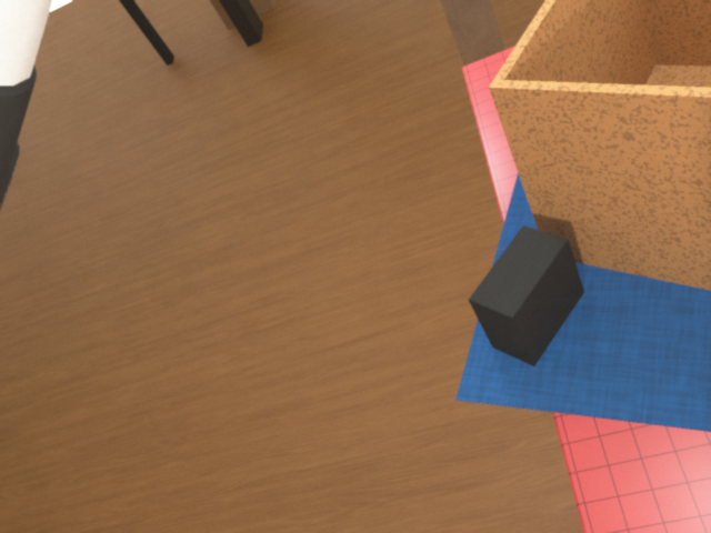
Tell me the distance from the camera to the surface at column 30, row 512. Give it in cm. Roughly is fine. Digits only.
203
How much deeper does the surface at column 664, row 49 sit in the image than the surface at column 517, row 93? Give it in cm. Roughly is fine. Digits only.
24
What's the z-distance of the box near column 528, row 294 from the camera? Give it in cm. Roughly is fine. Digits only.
57
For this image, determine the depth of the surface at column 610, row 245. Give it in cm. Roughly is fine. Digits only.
62
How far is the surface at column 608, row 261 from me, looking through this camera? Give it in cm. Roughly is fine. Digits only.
64
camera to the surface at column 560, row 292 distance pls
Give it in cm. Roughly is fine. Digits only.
61
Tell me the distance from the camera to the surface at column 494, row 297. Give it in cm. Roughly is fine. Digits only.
58
